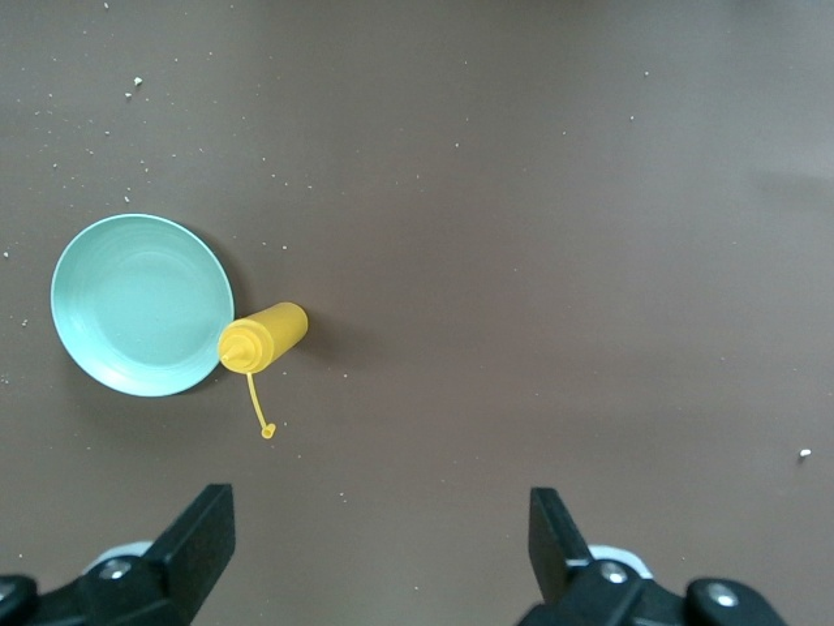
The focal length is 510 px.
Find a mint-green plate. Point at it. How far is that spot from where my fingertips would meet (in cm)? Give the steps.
Where the fingertips would meet: pixel (387, 499), depth ≈ 16.4 cm
Mint-green plate: pixel (143, 303), depth ≈ 55.7 cm
Ahead = object depth − fingertip depth = 55.7 − 16.4 = 39.3 cm
Right of the fingertips ≈ -29.6 cm
Down from the fingertips ≈ -7.3 cm
Straight-line distance = √(ahead² + right² + down²) = √(39.3² + (-29.6)² + (-7.3)²) = 49.7 cm
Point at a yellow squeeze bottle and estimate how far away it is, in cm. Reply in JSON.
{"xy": [258, 338], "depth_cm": 42.2}
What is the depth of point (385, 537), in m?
0.604
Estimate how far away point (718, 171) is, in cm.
53.3
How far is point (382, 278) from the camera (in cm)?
55.4
